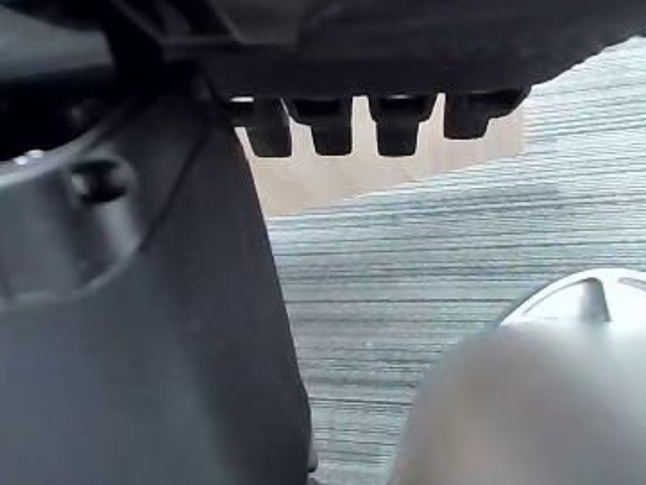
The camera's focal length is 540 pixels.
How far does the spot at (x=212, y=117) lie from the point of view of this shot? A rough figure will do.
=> 0.07 meters
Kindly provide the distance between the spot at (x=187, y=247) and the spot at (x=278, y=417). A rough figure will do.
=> 0.03 meters
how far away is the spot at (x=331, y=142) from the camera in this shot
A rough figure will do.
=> 0.12 meters
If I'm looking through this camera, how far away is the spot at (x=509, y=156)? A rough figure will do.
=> 0.63 meters
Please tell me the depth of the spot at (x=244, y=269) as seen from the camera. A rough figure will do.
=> 0.07 meters
